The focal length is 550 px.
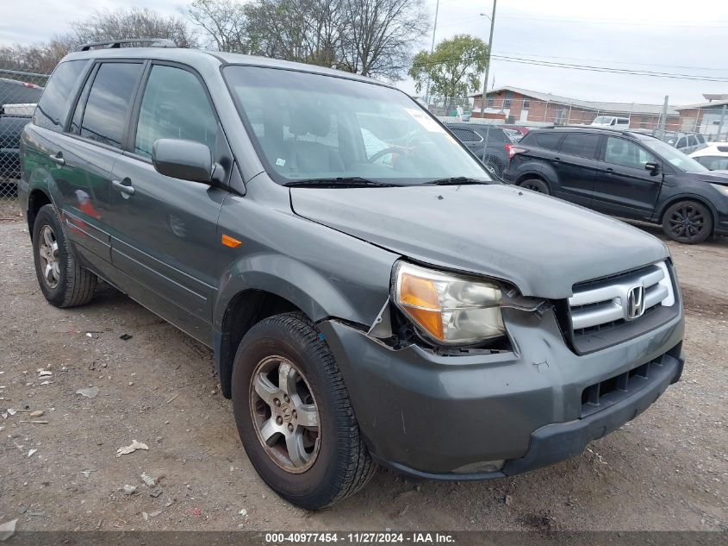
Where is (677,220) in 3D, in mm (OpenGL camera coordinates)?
(4935, 827, -8672)

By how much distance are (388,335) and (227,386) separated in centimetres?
116

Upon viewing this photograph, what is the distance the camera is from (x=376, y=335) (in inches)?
72.6

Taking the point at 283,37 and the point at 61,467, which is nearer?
the point at 61,467

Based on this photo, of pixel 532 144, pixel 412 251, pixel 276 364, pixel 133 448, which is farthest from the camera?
pixel 532 144

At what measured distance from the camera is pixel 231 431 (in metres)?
2.91

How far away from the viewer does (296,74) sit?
3074mm

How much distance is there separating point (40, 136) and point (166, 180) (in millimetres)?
2102

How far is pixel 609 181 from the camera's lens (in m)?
9.16

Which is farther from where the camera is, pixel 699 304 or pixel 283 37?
pixel 283 37

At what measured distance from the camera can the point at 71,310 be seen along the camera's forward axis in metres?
4.40

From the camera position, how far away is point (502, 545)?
87.3 inches

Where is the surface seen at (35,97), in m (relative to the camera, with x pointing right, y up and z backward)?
(-5.84, 3.11, -9.80)

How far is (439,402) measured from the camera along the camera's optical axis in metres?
1.74

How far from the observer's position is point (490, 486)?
258 cm

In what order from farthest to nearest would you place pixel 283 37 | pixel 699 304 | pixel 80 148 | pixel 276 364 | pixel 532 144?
pixel 283 37, pixel 532 144, pixel 699 304, pixel 80 148, pixel 276 364

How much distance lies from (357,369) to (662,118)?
21530mm

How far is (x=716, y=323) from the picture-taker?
4953mm

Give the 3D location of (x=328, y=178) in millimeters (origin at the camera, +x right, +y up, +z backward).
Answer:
(-166, 445, -2588)

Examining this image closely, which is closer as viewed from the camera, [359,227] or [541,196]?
[359,227]

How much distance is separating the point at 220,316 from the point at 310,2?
130 ft

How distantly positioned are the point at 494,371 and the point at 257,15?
42.1 m

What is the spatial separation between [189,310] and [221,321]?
40 cm
